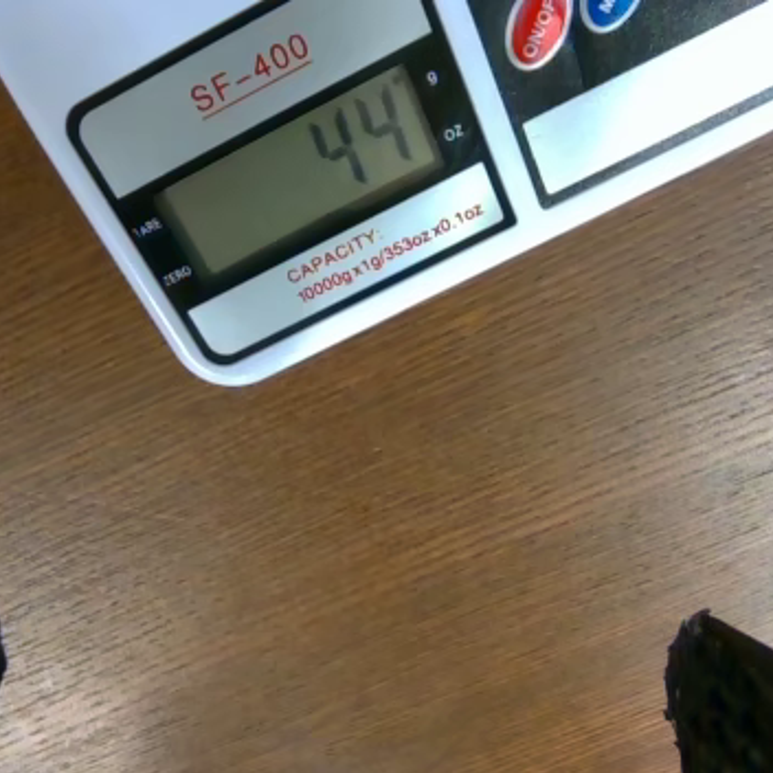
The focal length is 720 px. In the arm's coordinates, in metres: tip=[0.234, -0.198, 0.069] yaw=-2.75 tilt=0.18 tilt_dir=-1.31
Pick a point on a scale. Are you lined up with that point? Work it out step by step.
Scale: pixel (304, 176)
Where the gripper would land: (340, 445)
Offset right in the picture ≈ -0.007 m
Offset up in the picture ≈ 0.061 m
Picture right, in the arm's axes = (cos(yaw), sin(yaw)) = (cos(-2.75), sin(-2.75)) = (-0.924, -0.382)
Picture up, in the arm's axes = (-sin(yaw), cos(yaw)) = (0.382, -0.924)
Move = offset right × picture right + offset up × picture up = -0.007 × (-0.924, -0.382) + 0.061 × (0.382, -0.924) = (0.030, -0.054) m
Goal = tip + move = (0.234, -0.198) + (0.030, -0.054) = (0.264, -0.252) m
Distance to move = √(0.030² + (-0.054)²) = 0.062 m
Lined up (within 0.02 m)? 0.062 ≥ 0.02, so no
